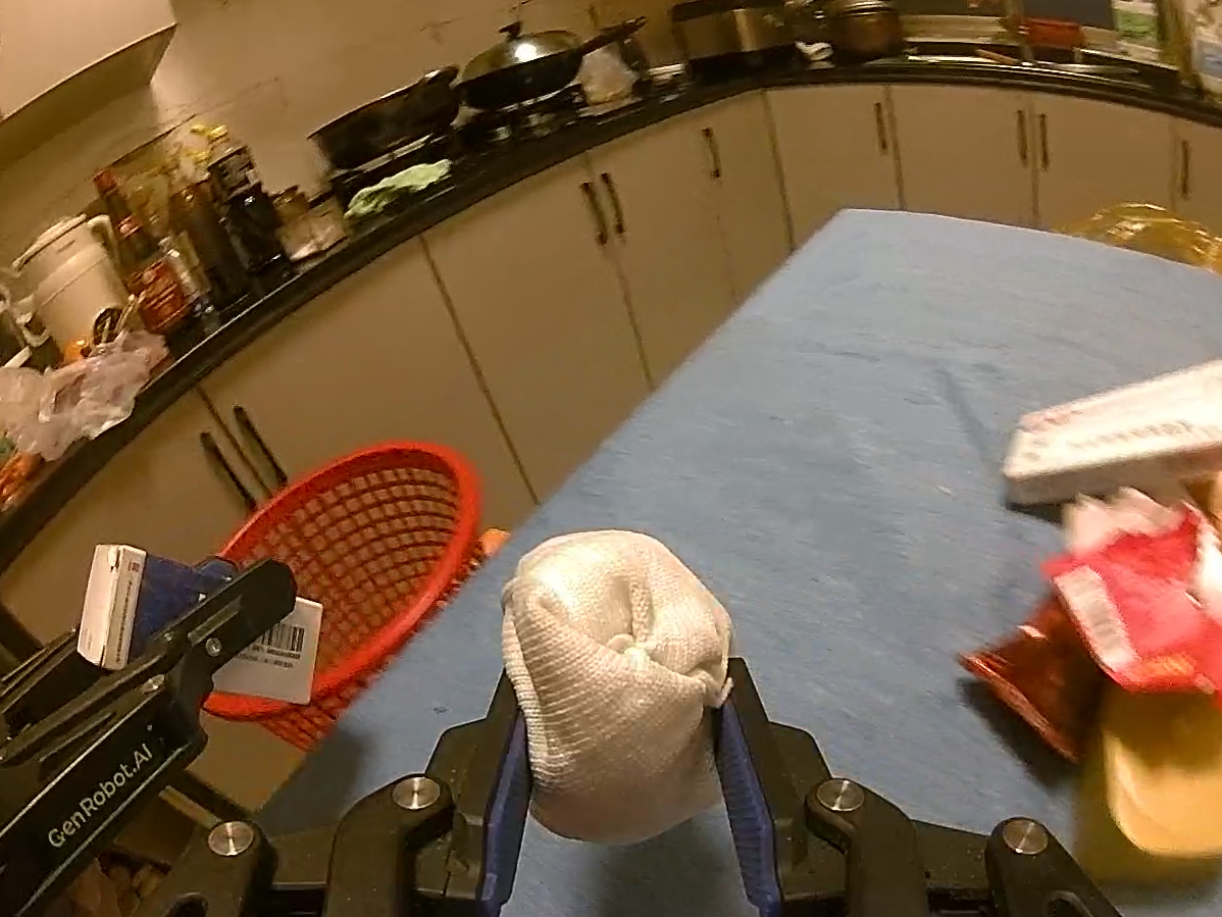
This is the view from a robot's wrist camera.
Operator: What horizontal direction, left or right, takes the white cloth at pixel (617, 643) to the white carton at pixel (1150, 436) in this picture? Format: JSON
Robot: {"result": "right"}
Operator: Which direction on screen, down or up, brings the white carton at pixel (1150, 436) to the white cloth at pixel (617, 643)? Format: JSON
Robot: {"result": "down"}
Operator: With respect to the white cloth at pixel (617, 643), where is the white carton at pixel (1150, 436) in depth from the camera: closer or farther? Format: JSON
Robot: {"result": "farther"}
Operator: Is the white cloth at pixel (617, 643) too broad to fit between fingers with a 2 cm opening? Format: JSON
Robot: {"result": true}
